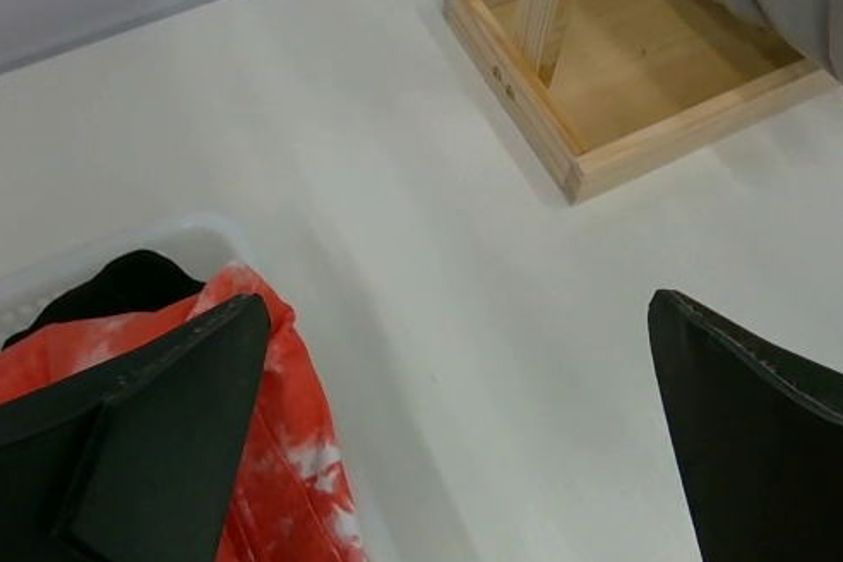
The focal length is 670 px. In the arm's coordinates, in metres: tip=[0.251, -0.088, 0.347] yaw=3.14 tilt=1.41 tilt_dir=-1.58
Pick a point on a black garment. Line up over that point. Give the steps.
Black garment: at (143, 281)
Going straight down, the gripper lands at: (448, 516)
Gap right in the image ≈ -0.173 m
Gap up in the image ≈ 0.102 m
Image right, in the arm's axes = (cos(yaw), sin(yaw)) = (cos(3.14), sin(3.14)) = (-1.000, 0.002)
Image up, in the arm's axes = (-sin(yaw), cos(yaw)) = (-0.002, -1.000)
Move = gap right × image right + gap up × image up = -0.173 × (-1.000, 0.002) + 0.102 × (-0.002, -1.000) = (0.173, -0.102) m
New position = tip + move = (0.251, -0.088) + (0.173, -0.102) = (0.424, -0.190) m
Distance to move = √(0.173² + (-0.102)²) = 0.201 m
Lined up before the move (within 0.02 m)? 0.201 ≥ 0.02, so no
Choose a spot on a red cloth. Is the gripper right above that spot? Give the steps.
Red cloth: at (292, 557)
Going straight down, the gripper lands at: (448, 516)
Gap right in the image ≈ -0.076 m
Gap up in the image ≈ -0.034 m
Image right, in the arm's axes = (cos(yaw), sin(yaw)) = (cos(3.14), sin(3.14)) = (-1.000, 0.002)
Image up, in the arm's axes = (-sin(yaw), cos(yaw)) = (-0.002, -1.000)
Move = gap right × image right + gap up × image up = -0.076 × (-1.000, 0.002) + (-0.034) × (-0.002, -1.000) = (0.076, 0.034) m
New position = tip + move = (0.251, -0.088) + (0.076, 0.034) = (0.327, -0.054) m
Distance to move = √(0.076² + 0.034²) = 0.083 m
Lined up (within 0.02 m)? 0.083 ≥ 0.02, so no
